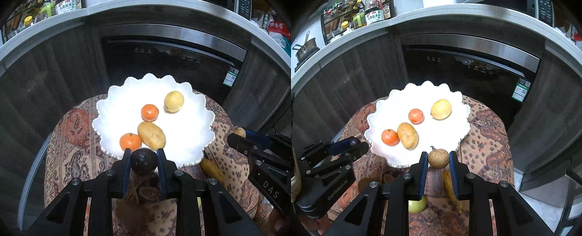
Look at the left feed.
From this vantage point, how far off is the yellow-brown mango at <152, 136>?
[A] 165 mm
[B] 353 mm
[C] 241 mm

C

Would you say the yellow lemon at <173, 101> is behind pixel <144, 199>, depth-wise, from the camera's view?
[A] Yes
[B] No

A

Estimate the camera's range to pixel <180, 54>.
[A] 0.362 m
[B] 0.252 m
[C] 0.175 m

A

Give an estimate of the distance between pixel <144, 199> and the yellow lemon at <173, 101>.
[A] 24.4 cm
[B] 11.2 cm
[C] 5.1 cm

A

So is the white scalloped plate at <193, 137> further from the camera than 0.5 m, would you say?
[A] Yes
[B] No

B

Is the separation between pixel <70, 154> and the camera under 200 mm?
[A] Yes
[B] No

B

